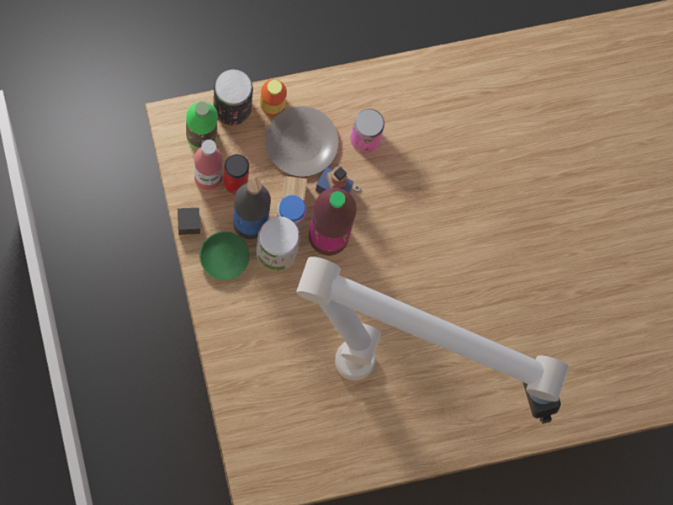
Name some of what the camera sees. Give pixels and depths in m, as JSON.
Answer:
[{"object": "bottle", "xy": [201, 124], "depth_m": 4.917}]

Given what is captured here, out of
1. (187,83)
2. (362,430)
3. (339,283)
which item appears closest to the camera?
(339,283)

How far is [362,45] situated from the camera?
5.842 m

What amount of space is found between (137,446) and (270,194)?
2.795 ft

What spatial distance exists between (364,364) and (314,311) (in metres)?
0.248

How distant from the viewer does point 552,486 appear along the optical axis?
5607mm

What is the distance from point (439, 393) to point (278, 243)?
47.6 centimetres

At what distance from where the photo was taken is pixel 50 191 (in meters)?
5.703

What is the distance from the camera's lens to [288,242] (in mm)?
4877

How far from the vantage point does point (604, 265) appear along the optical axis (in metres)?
5.060

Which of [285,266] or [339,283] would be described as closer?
[339,283]

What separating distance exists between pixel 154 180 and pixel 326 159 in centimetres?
78.8

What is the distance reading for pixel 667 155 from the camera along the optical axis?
5.129 metres

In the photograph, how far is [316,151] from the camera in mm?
5077

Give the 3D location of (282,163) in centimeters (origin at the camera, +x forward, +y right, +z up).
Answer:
(505.6, -11.8, 19.3)

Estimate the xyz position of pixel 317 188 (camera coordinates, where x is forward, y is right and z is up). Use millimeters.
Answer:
(5032, -41, 139)

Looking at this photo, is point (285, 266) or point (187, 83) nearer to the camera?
point (285, 266)

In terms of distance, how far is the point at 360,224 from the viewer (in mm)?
5048
